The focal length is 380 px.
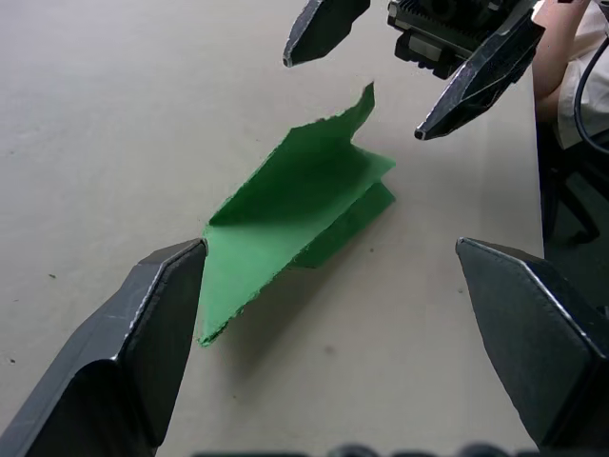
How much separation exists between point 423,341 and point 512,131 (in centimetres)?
21.9

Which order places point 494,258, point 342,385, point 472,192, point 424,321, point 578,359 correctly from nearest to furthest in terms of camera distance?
point 578,359 < point 494,258 < point 342,385 < point 424,321 < point 472,192

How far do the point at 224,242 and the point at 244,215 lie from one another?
0.018 metres

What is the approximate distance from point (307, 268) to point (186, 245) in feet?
0.308

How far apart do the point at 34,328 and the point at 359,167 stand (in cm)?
16.7

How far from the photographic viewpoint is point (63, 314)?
5.14 inches

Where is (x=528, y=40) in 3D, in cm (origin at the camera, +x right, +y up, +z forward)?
(10.1, 8.5, 16.7)

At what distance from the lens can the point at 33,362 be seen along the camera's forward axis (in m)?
0.120

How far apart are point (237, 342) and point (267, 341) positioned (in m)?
0.012

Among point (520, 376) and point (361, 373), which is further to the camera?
point (361, 373)

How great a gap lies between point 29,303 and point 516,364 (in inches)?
5.86

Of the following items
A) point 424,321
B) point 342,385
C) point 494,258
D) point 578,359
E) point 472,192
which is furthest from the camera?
point 472,192

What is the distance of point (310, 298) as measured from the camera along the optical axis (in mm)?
170

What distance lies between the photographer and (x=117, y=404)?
0.059m

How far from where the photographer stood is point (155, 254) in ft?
0.274

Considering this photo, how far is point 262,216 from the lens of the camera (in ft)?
0.561

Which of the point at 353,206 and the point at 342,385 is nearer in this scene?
the point at 342,385

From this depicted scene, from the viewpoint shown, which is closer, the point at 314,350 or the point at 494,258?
the point at 494,258

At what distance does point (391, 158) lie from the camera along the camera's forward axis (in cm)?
24.0

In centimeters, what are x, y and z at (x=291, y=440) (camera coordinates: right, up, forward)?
(-0.5, -7.6, 13.4)

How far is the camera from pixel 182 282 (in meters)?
0.080

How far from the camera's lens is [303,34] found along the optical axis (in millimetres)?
174

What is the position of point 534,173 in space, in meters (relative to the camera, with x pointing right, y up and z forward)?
(0.173, 0.040, 0.279)
